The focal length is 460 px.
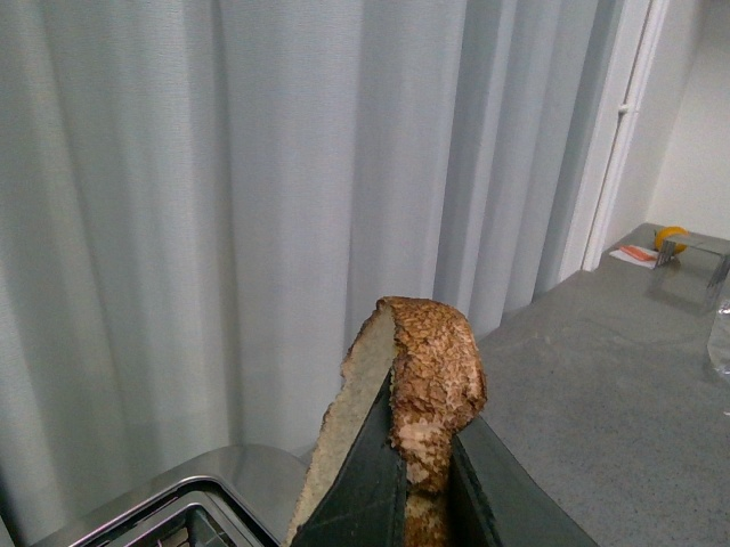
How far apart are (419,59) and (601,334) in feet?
1.79

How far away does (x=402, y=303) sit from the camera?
104mm

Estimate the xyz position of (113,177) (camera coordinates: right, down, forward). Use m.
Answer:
(-0.177, -0.071, 0.316)

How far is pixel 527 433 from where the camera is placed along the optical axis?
51.9cm

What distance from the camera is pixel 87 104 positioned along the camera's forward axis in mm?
306

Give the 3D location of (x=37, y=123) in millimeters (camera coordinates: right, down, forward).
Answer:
(-229, -108, 313)

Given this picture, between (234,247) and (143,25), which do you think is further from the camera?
(234,247)

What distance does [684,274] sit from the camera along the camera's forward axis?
100.4 centimetres

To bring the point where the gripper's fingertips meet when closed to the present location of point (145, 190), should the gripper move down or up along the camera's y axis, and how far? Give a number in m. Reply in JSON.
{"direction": "up", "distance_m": 0.083}

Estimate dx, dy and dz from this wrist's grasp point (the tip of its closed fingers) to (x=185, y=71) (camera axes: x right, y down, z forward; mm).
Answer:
(-120, -151, 178)

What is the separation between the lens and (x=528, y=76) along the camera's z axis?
575mm

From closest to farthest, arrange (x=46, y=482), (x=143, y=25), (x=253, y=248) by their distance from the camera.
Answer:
(x=143, y=25) < (x=46, y=482) < (x=253, y=248)

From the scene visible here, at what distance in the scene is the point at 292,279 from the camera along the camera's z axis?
424 millimetres

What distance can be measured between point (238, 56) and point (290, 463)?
12.03 inches

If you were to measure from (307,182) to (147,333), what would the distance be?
0.18 m

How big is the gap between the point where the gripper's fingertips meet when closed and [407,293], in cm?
45.2

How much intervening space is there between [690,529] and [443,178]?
41.2 centimetres

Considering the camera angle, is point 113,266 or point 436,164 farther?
point 436,164

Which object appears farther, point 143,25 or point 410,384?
point 143,25

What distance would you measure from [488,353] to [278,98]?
18.63 inches

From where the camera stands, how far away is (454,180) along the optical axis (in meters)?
0.56

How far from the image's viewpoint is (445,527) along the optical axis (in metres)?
0.07

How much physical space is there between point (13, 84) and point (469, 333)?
1.129ft

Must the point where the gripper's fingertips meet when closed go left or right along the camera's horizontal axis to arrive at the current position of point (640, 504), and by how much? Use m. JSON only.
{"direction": "right", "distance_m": 0.258}

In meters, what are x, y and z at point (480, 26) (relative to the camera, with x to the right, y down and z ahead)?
(0.124, -0.273, 0.487)

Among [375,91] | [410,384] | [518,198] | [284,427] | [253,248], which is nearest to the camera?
[410,384]

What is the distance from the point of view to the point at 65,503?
1.084ft
